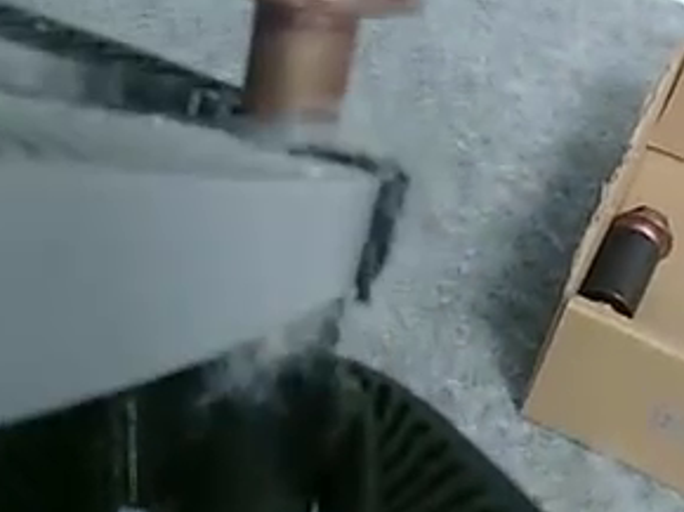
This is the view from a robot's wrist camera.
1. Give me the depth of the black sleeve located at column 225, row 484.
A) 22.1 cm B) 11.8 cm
B
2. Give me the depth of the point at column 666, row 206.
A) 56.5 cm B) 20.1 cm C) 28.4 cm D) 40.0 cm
D
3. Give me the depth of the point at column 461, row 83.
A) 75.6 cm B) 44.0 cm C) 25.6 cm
B
